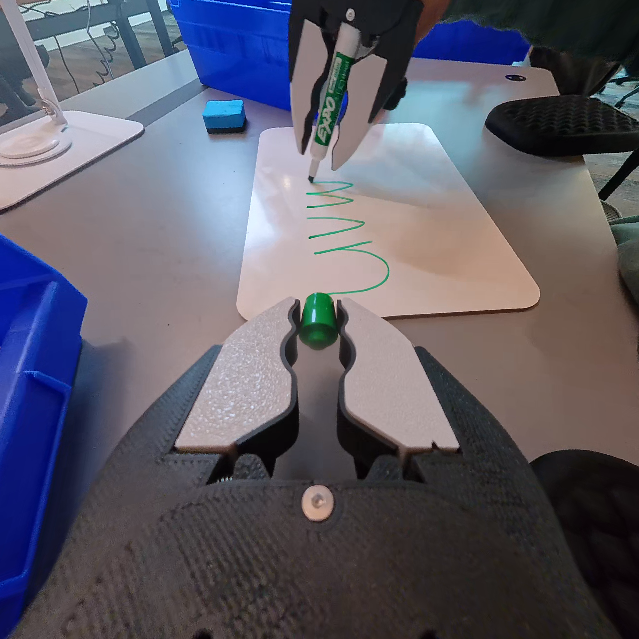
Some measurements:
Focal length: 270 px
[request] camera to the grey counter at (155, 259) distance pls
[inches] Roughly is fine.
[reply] 9 inches
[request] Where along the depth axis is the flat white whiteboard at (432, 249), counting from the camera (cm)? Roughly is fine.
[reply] 23 centimetres
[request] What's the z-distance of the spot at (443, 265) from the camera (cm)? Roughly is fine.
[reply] 22 centimetres
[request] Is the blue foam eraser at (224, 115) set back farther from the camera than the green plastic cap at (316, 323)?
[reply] Yes
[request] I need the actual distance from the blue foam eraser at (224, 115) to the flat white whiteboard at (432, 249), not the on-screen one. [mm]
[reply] 326 millimetres
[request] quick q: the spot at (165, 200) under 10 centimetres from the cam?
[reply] No
